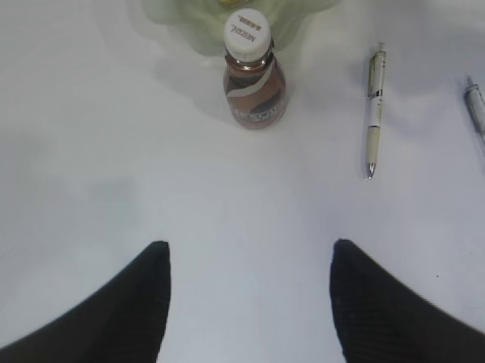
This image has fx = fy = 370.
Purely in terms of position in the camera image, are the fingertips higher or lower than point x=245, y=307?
Higher.
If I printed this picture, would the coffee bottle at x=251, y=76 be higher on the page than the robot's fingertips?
Yes.
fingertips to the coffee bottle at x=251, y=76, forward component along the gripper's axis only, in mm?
About 189 mm.
